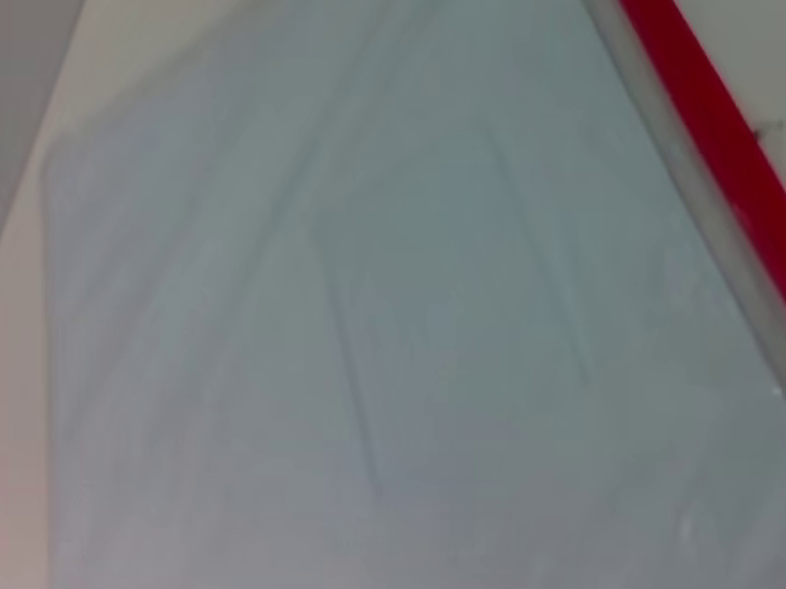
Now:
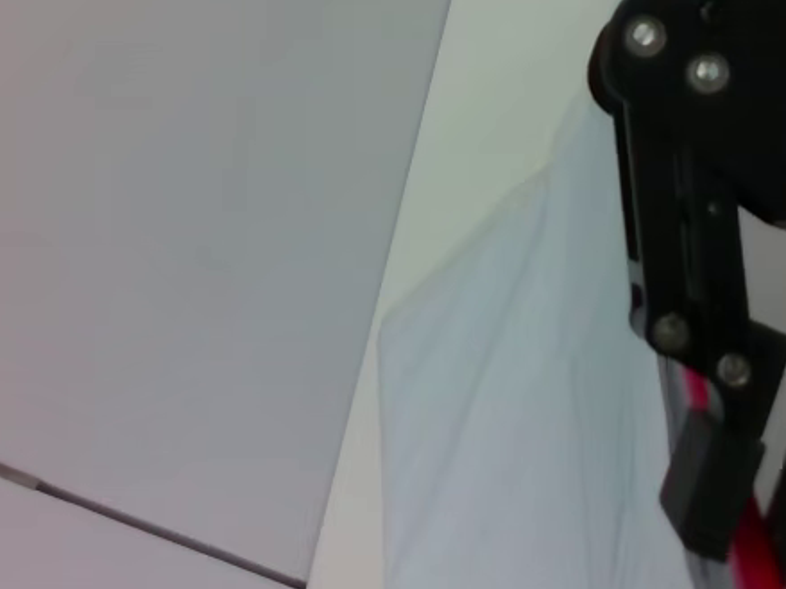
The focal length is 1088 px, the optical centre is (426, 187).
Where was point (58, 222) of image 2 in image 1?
out of view
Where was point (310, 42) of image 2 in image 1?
out of view
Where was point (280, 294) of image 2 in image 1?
out of view
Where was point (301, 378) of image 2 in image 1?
out of view
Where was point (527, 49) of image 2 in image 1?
out of view
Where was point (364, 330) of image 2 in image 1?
[38, 112]
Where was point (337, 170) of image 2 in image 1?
out of view
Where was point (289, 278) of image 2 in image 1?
out of view
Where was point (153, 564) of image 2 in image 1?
out of view
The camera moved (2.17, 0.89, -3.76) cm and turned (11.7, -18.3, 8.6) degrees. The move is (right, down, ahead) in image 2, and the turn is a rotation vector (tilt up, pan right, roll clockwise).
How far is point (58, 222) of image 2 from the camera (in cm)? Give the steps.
In image 1: out of view, so can't triangulate
Depth ≈ 42.2 cm
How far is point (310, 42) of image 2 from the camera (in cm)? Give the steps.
In image 1: out of view, so can't triangulate
Depth ≈ 53.1 cm
